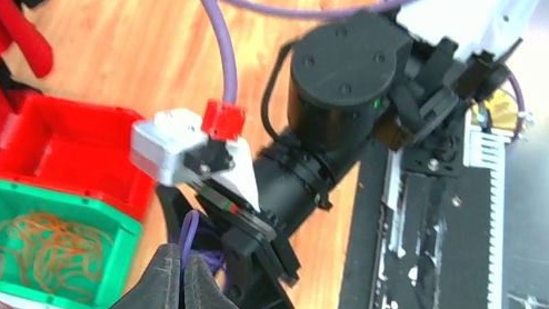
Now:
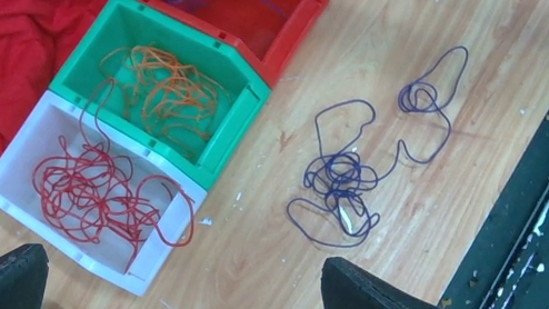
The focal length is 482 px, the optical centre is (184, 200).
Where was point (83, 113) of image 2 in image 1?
out of view
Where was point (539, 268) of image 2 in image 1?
[393, 306]
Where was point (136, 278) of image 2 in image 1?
out of view
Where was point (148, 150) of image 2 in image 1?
[47, 306]
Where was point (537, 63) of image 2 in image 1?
hidden
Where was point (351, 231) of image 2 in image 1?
out of view
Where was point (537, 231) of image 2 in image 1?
[382, 277]
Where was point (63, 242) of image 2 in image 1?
out of view
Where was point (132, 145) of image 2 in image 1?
[32, 305]
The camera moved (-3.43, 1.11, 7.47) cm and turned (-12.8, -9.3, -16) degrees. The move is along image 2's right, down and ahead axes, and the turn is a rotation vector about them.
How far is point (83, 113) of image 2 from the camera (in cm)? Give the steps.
Same point in image 1: out of view, so can't triangulate
Depth by eye ≈ 45.6 cm
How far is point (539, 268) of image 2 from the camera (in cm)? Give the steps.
Same point in image 1: (393, 306)
Lens distortion: too large to triangulate
Depth by eye ≈ 43.3 cm
